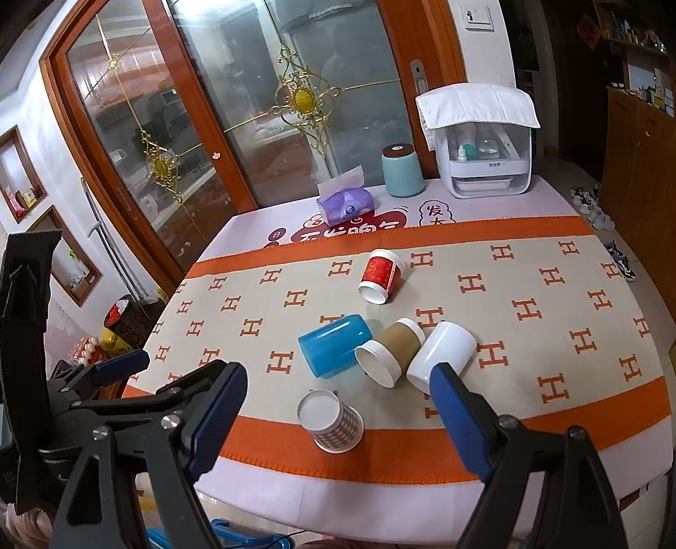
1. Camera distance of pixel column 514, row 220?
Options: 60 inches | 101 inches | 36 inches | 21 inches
21 inches
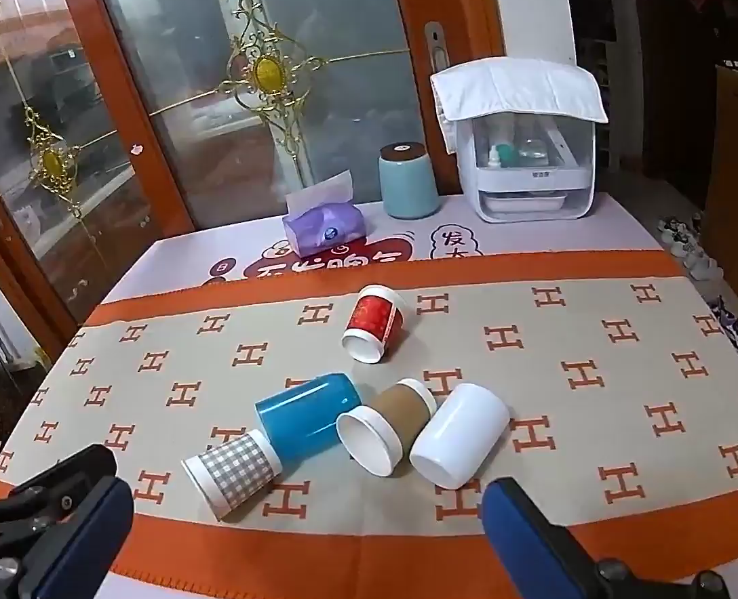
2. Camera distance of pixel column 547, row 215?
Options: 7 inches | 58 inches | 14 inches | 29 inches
29 inches
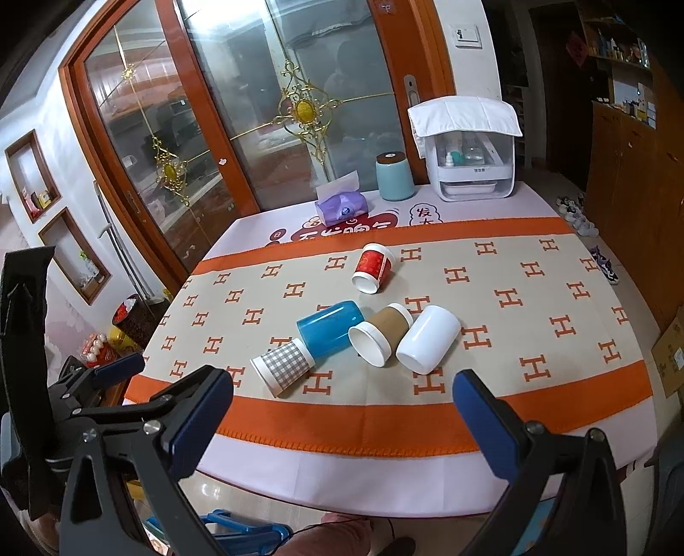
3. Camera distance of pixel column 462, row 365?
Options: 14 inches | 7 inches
14 inches
